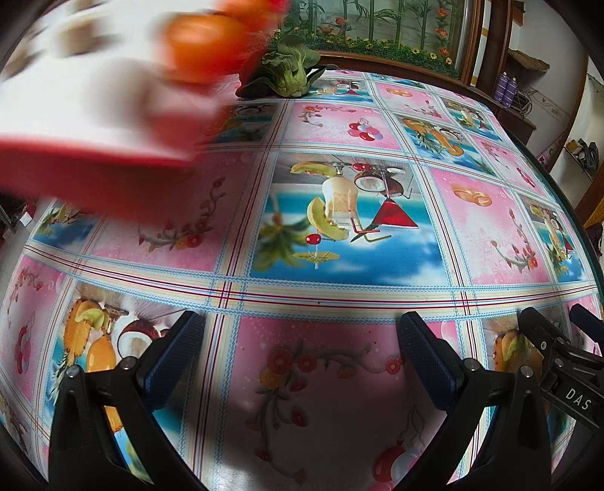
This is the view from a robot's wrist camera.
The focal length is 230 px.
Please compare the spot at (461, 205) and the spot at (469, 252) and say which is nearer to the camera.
The spot at (469, 252).
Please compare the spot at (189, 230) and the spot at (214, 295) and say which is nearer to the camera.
The spot at (214, 295).
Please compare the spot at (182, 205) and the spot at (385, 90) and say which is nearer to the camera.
The spot at (182, 205).
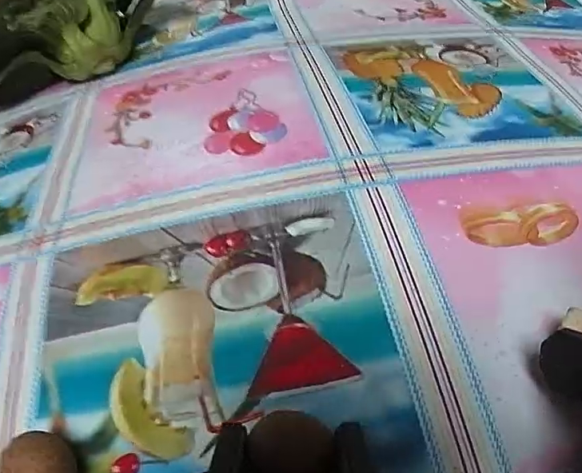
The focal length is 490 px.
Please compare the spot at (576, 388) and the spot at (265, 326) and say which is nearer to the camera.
The spot at (576, 388).
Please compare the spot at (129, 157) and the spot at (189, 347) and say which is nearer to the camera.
The spot at (189, 347).
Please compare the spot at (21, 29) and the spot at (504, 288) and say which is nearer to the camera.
The spot at (504, 288).
